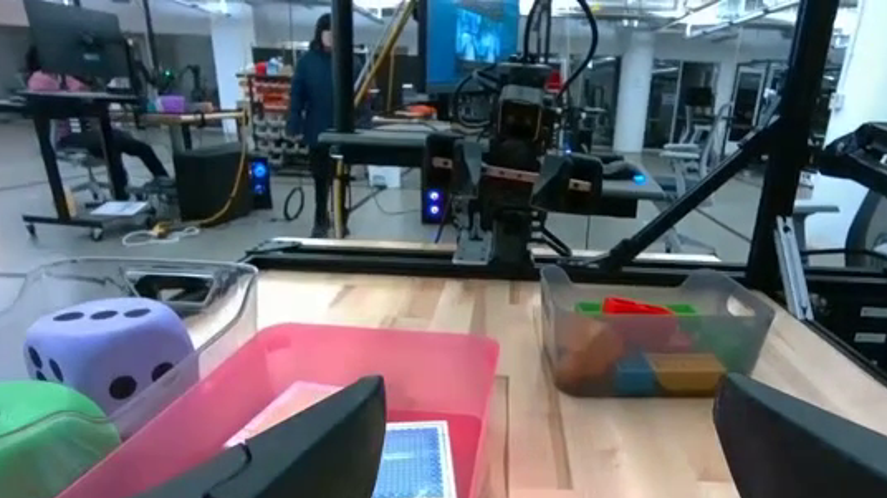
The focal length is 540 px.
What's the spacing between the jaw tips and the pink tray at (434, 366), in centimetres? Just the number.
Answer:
32.5
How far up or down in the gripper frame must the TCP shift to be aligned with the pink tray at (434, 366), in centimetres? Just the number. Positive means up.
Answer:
-13.7
